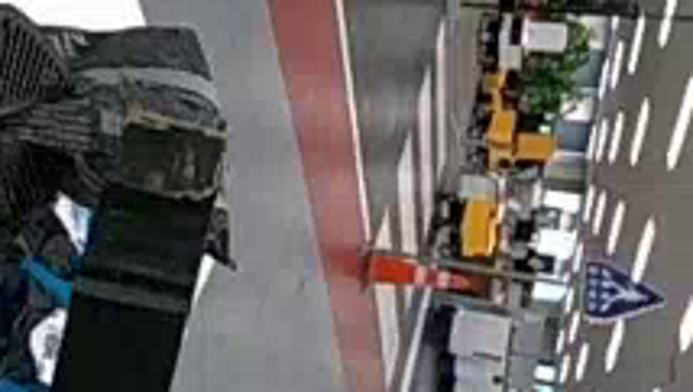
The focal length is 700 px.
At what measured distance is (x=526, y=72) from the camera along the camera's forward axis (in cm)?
1059.6

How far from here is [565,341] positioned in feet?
30.105

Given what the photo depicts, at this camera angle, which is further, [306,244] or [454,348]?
[454,348]

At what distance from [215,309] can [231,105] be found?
0.843 m

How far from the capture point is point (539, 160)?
10673 mm

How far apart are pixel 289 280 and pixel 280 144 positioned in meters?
0.811

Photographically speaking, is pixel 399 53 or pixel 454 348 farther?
pixel 454 348

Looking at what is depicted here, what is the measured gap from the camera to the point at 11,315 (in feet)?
1.697

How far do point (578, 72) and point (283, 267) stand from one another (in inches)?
324.55

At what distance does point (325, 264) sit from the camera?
4302 millimetres

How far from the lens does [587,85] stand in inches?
421.80

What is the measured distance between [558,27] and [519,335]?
4237 millimetres

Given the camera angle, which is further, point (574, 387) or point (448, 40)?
point (574, 387)

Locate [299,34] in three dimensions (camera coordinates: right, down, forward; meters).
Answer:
(-0.229, -0.781, 3.314)

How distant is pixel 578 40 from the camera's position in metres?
10.372

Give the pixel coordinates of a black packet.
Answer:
(147, 69)

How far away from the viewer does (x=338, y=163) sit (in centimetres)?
427.0

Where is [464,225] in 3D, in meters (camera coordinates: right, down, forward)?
(1.440, 0.343, 8.897)
